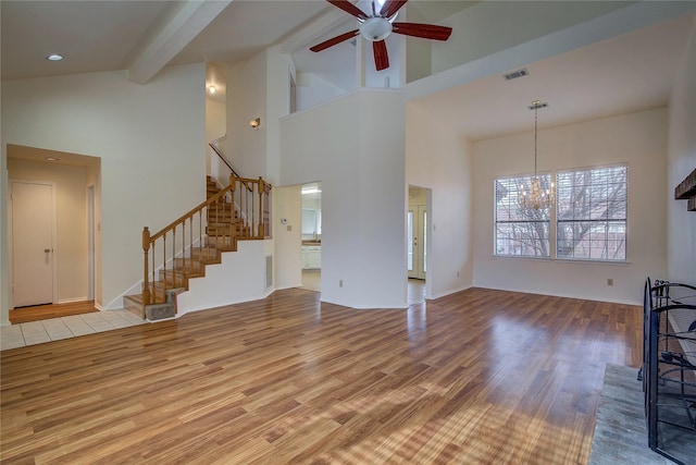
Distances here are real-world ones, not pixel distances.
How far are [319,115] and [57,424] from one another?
5.24 meters

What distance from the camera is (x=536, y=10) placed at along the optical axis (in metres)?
5.07

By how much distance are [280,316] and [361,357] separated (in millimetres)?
1903

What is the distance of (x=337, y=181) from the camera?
222 inches

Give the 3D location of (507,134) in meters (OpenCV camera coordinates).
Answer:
(3.28, -2.02, 6.77)

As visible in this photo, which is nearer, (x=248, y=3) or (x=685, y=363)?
(x=685, y=363)

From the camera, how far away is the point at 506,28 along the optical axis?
5359 millimetres

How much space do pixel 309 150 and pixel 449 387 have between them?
466 cm

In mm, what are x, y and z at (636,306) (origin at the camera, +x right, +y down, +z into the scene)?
(4815, 1233, 5480)

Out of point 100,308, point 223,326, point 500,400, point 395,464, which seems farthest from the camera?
point 100,308

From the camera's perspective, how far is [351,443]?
78.4 inches

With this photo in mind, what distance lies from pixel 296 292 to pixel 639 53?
6.13 metres

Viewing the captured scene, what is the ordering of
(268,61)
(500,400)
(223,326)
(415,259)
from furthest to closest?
(415,259) → (268,61) → (223,326) → (500,400)

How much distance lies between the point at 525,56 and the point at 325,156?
128 inches

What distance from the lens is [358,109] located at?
533cm

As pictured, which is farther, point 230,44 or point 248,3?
point 230,44

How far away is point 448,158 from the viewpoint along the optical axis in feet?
21.3

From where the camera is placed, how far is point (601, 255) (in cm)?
594

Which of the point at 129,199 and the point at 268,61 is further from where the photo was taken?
the point at 268,61

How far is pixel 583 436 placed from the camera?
6.83ft

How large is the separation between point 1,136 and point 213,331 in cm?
381

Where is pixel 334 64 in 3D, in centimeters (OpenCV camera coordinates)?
(-30, -370, 727)

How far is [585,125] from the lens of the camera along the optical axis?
6.01 metres
